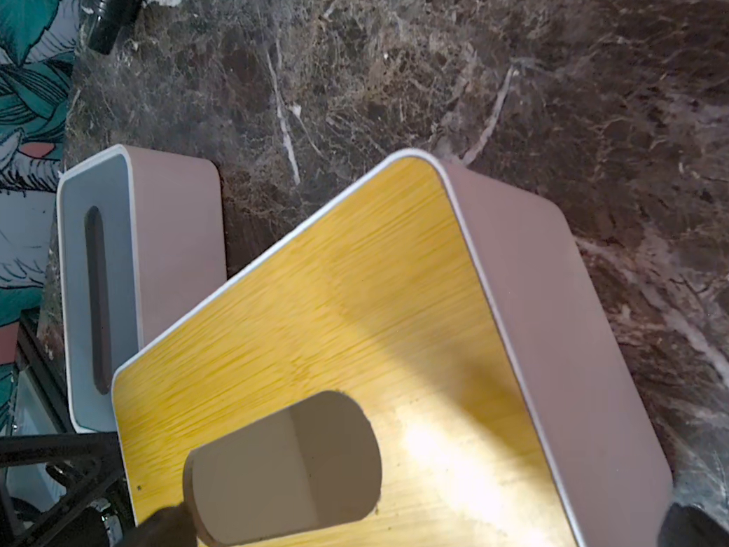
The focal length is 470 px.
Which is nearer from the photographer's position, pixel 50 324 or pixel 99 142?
pixel 99 142

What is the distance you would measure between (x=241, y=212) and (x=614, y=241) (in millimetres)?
244

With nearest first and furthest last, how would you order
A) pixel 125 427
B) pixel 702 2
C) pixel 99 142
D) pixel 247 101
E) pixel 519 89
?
pixel 702 2, pixel 519 89, pixel 125 427, pixel 247 101, pixel 99 142

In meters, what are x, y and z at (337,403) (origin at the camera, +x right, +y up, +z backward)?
(-0.007, -0.036, -0.141)

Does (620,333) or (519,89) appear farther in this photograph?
(519,89)

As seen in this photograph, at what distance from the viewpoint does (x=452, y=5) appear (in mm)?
217

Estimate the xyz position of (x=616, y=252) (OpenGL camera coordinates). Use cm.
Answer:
(9.9, 0.7, -17.2)

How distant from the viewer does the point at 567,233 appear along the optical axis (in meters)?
0.177

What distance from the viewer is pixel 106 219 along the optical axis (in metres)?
0.327

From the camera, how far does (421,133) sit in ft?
0.763

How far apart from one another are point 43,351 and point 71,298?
0.941 ft

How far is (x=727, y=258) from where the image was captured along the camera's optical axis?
148mm

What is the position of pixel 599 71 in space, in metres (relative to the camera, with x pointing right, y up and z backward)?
(0.093, 0.075, -0.174)

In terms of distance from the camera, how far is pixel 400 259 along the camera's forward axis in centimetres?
12.4

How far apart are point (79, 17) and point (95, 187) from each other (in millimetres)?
311

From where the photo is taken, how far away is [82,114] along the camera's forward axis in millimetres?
497

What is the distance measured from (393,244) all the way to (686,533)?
0.279 ft

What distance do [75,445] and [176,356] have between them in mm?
98

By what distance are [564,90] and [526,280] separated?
0.099 metres

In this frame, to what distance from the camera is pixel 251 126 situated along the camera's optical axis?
1.068ft

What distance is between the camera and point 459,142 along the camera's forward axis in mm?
218

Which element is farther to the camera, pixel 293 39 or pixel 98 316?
pixel 98 316

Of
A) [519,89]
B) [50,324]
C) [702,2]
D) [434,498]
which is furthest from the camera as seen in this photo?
[50,324]
